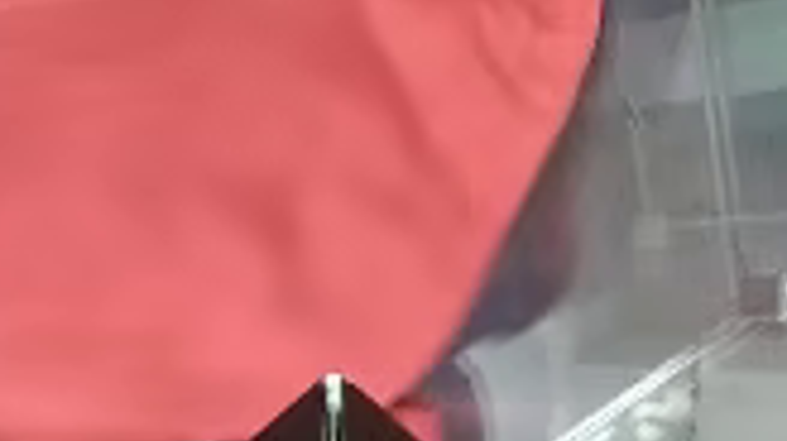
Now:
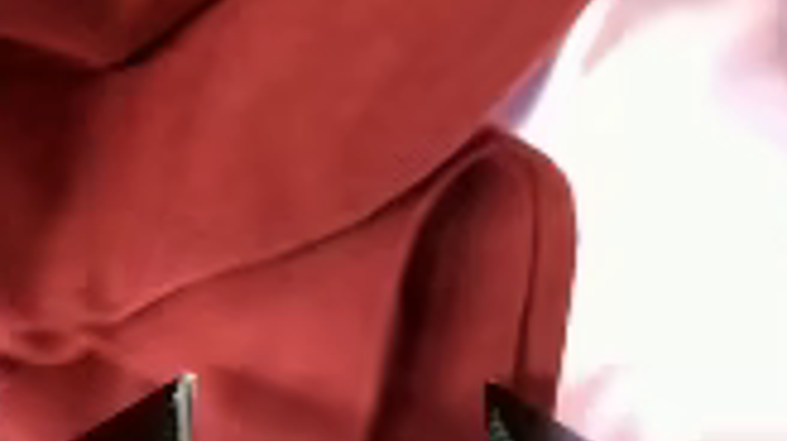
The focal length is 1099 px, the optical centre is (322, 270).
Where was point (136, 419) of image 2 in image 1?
on the gripper
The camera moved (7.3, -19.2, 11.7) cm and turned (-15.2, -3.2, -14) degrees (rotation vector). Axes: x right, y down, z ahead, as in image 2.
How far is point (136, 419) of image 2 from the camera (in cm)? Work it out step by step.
In image 1: it moves with the camera, so can't triangulate
Depth by eye ≈ 17.9 cm
